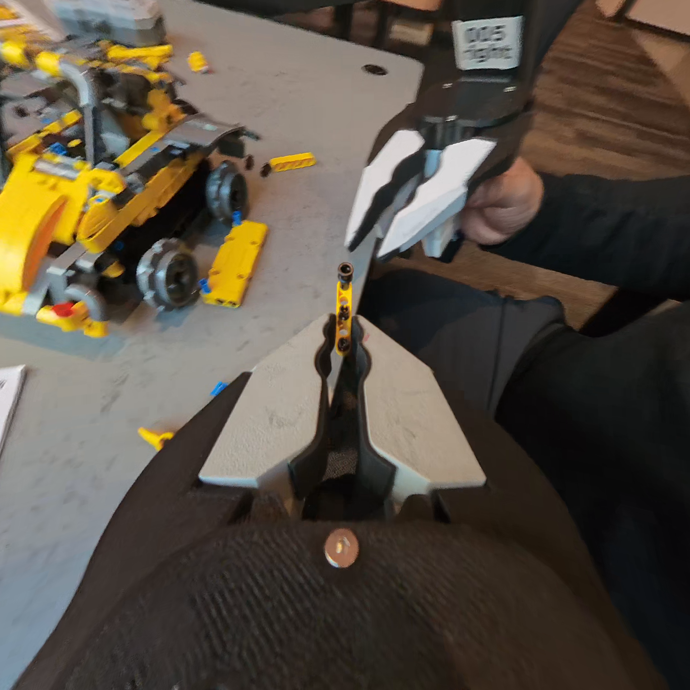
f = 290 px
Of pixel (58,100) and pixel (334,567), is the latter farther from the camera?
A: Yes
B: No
B
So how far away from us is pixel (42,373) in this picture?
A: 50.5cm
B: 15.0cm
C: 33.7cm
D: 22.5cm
B
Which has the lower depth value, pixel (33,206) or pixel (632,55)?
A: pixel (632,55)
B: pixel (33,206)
B
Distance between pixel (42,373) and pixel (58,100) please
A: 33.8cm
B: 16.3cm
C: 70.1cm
B
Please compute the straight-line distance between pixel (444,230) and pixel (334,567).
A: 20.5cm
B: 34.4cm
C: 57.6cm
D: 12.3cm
A
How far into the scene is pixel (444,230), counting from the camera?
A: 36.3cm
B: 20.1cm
B
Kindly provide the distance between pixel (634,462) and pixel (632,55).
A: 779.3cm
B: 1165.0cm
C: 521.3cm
C
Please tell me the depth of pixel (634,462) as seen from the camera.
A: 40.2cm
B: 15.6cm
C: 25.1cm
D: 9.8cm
B
